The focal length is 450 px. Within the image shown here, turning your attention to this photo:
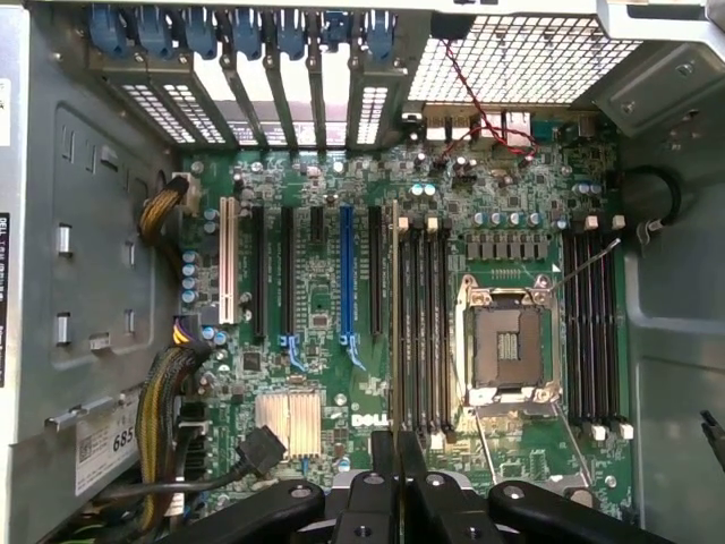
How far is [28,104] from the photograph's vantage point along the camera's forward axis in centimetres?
17.1

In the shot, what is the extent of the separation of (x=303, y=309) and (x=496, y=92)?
194 millimetres

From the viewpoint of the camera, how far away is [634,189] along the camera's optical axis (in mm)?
323

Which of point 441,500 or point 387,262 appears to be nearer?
point 441,500

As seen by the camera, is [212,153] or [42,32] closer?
[42,32]

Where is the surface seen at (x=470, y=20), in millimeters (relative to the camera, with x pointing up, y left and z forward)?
(109, -46, 187)

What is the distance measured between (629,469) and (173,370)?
325 millimetres

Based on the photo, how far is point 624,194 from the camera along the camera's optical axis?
1.095ft

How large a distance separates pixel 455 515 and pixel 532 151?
0.302 meters

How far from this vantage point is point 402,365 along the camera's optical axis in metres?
0.319

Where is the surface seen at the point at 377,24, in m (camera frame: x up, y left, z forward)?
(0.114, -0.007, 0.199)

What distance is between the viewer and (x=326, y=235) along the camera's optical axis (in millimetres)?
323

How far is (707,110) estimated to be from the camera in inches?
9.59

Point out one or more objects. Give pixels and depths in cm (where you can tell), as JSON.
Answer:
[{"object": "ram", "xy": [393, 319]}, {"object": "small silver ribbed block", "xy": [289, 423], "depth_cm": 30.8}]

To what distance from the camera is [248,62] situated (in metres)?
0.215

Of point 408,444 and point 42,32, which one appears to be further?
point 42,32

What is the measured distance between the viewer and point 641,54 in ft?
0.769

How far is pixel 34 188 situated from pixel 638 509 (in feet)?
1.367
